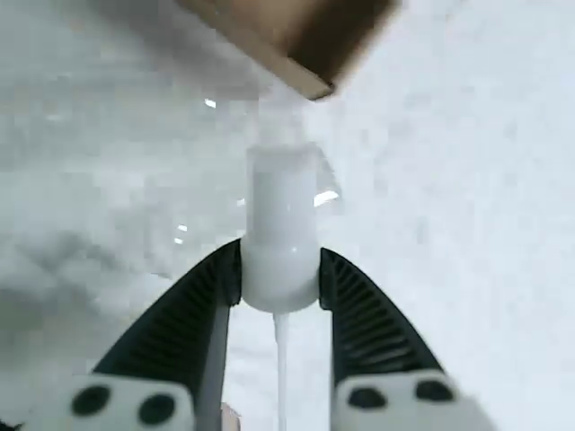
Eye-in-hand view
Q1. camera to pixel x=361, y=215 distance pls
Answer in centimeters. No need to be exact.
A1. 24 centimeters

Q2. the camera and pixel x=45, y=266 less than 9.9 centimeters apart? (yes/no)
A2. no

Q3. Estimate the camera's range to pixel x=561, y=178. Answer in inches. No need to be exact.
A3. 10 inches

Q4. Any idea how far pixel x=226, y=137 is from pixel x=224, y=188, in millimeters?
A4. 28 millimeters

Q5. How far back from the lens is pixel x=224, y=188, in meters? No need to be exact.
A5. 0.23 meters

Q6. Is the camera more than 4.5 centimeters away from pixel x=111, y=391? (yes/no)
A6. yes

